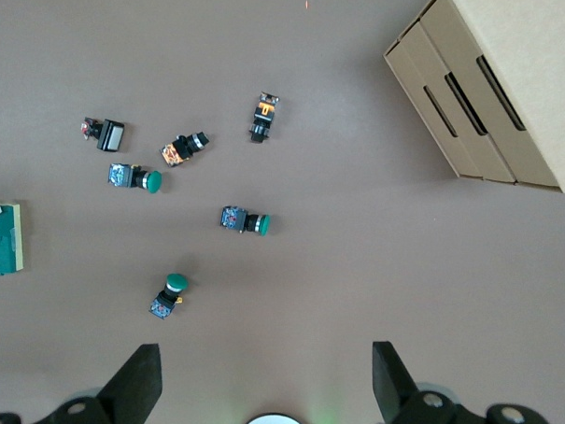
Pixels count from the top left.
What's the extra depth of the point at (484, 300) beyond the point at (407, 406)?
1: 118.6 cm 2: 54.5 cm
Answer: 2
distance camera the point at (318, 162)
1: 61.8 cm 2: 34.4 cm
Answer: 1
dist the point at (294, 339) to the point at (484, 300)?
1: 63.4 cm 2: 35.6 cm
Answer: 2
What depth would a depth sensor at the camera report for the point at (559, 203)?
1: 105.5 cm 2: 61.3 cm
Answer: 2
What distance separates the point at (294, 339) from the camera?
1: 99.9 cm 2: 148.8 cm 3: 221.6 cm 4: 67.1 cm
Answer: 4
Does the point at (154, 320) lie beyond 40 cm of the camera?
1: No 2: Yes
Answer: 2
